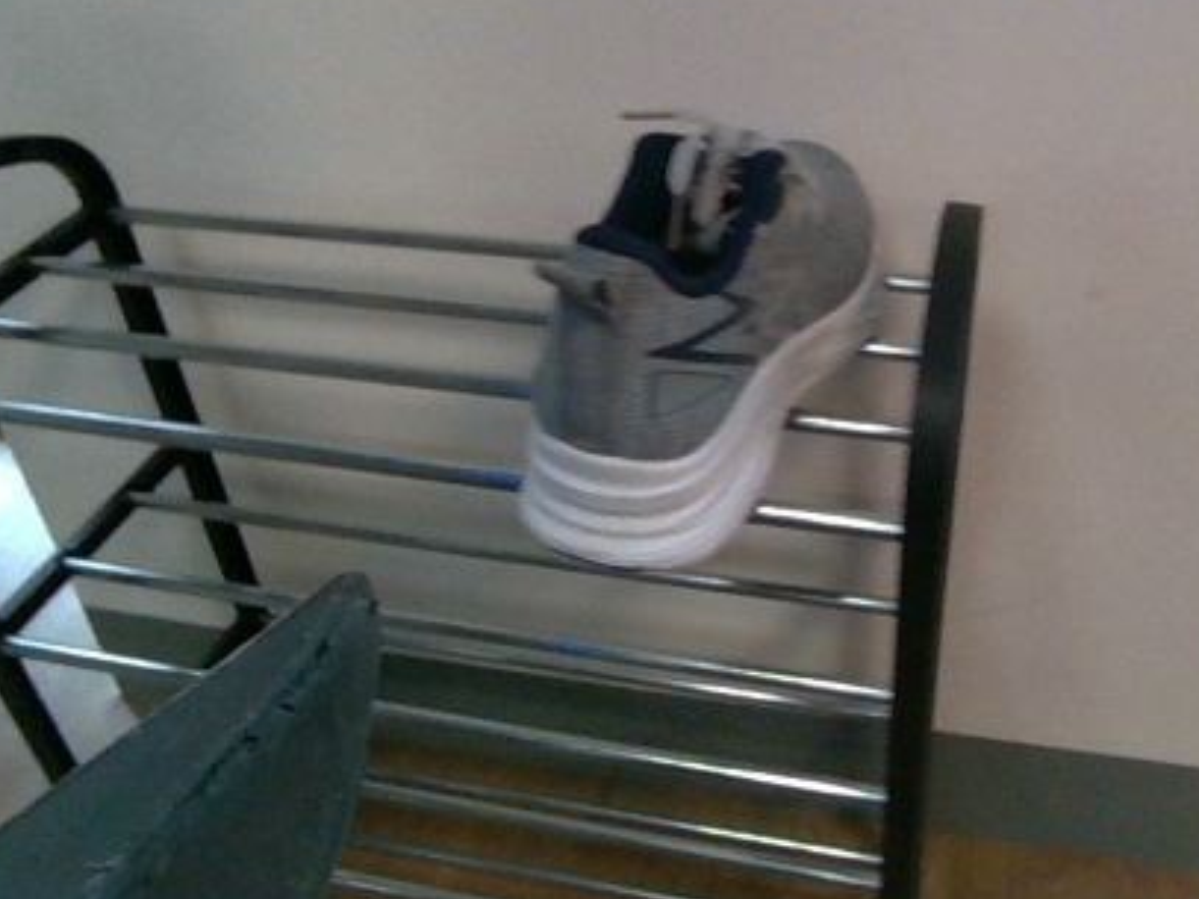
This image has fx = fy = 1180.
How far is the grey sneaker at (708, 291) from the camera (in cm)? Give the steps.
True size ≈ 18.0 cm
Endpoints: (687, 561), (721, 129)
Size in the image = √((721 - 687)² + (561 - 129)²) = 433 px
Distance = focal length · true size / size in the image = 1180 · 18.0 / 433 = 49.1 cm
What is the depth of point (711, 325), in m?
0.441
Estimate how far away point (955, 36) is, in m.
0.526
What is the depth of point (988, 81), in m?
0.534
